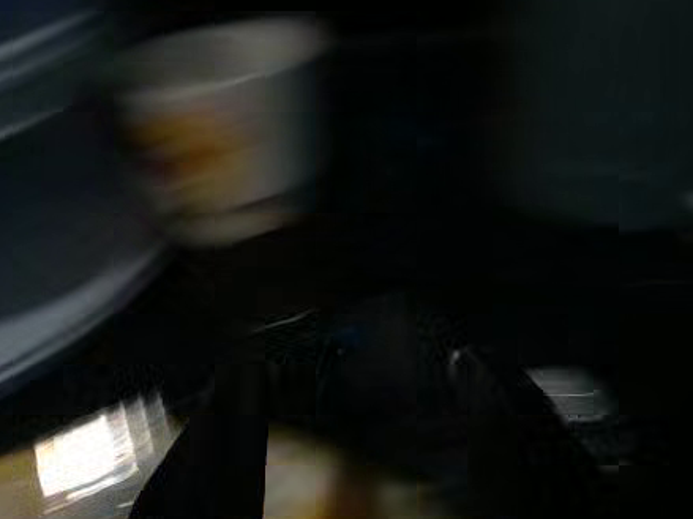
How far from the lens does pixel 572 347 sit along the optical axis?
8.45 inches

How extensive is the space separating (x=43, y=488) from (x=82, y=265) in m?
0.11

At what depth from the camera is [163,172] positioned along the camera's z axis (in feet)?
0.90

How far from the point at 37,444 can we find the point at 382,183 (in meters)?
0.20

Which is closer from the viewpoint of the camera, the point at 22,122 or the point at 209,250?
the point at 22,122

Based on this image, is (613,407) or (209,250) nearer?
(613,407)

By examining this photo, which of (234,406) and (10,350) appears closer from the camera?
(234,406)

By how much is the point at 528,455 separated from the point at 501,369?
0.02 metres

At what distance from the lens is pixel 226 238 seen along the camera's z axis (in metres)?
0.29

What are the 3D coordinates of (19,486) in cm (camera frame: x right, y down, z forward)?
(-8.9, 6.2, 16.9)

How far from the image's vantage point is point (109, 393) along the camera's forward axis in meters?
0.22

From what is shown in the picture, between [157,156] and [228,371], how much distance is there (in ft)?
0.63

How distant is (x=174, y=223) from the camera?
29.0cm

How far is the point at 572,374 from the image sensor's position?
0.20 m

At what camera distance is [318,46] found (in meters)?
0.27

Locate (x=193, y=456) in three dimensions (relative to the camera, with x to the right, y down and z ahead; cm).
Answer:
(-1.9, 2.4, 7.7)

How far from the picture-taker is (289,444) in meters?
0.17

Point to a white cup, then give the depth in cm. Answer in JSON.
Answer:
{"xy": [223, 122], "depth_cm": 25.2}
